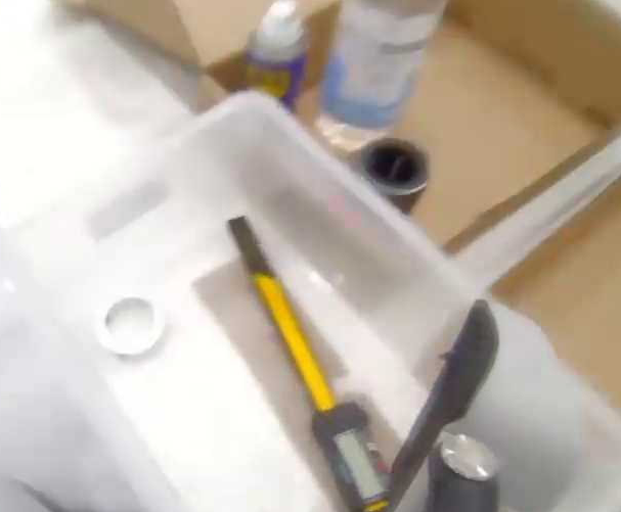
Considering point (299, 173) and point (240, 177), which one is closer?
point (299, 173)

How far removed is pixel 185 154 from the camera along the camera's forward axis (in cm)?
31.6

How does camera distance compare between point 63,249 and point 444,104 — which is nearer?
point 63,249

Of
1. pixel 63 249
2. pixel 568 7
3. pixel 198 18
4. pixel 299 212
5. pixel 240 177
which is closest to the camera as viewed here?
pixel 63 249

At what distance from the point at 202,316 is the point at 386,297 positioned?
0.126 m

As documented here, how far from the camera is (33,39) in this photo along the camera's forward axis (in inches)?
18.77

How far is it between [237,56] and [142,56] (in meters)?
0.135

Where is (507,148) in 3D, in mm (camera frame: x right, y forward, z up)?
(163, 470, 89)

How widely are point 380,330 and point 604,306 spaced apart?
171mm

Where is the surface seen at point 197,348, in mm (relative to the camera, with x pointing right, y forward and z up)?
(-78, 330, -64)

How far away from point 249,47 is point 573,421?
0.331 m

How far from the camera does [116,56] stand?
0.475 meters

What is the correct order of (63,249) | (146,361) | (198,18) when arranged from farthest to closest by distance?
(198,18), (146,361), (63,249)

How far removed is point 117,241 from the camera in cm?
31.7

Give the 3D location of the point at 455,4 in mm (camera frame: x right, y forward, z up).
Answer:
(139, 552, 247)

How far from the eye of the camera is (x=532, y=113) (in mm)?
497

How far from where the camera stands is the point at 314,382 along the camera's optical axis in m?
0.319

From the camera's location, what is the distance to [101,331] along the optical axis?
0.318 m

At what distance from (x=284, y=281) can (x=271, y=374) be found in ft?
0.238

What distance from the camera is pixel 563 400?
3.61 inches

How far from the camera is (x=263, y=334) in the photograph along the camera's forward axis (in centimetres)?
34.3

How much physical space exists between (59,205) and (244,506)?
212mm

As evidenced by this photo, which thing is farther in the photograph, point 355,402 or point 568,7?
point 568,7
